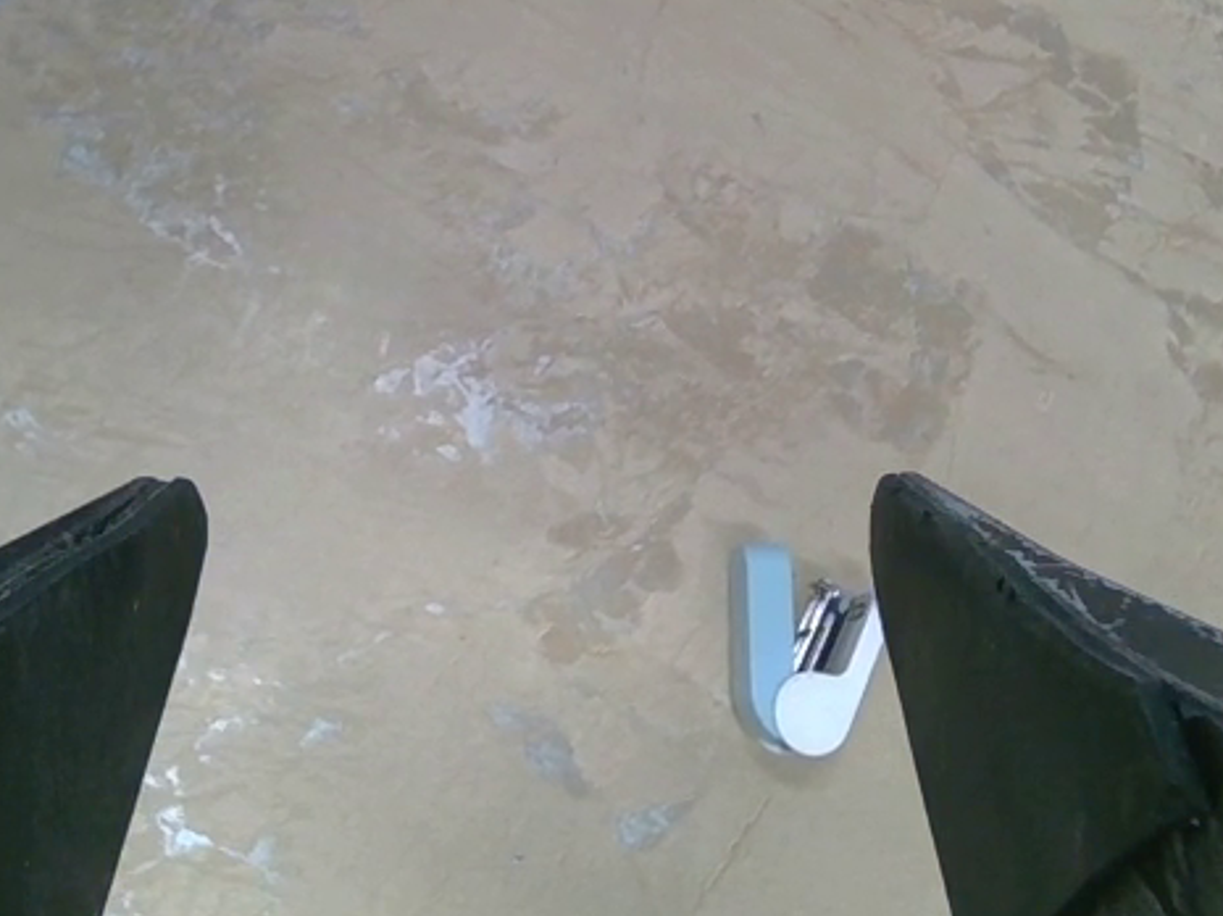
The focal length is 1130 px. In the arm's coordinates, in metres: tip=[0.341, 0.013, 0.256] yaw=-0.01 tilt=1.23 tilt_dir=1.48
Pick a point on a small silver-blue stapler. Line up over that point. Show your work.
Small silver-blue stapler: pixel (800, 656)
Spot straight below the gripper: (408, 664)
Error right in the image ≈ 0.126 m
Error up in the image ≈ 0.002 m
Image right, in the arm's axes = (cos(yaw), sin(yaw)) = (cos(-0.01), sin(-0.01)) = (1.000, -0.010)
Image up, in the arm's axes = (-sin(yaw), cos(yaw)) = (0.010, 1.000)
Move = error right × image right + error up × image up = 0.126 × (1.000, -0.010) + 0.002 × (0.010, 1.000) = (0.126, 0.001) m
Goal = tip + move = (0.341, 0.013) + (0.126, 0.001) = (0.467, 0.014) m
Distance to move = √(0.126² + 0.001²) = 0.126 m
Lined up to begin with (within 0.02 m)? 0.126 ≥ 0.02, so no
